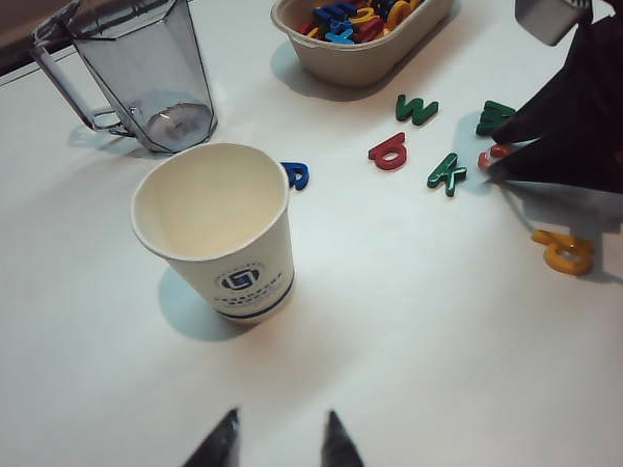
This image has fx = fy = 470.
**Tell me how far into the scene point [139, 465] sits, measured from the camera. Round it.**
roughly 9 inches

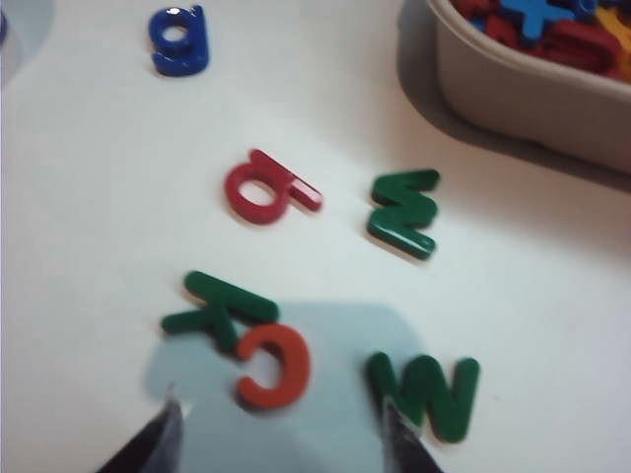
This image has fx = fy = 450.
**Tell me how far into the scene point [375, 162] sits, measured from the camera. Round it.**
roughly 7 inches

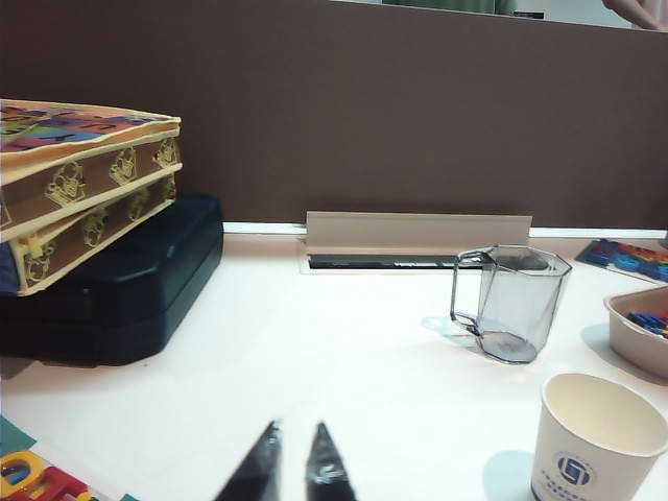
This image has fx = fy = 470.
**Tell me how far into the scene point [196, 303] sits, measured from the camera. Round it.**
roughly 22 inches

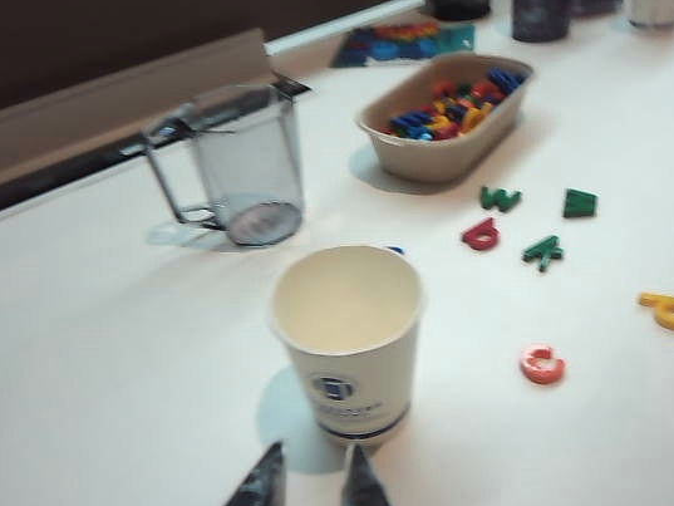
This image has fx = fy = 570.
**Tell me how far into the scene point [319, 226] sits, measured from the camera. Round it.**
roughly 18 inches

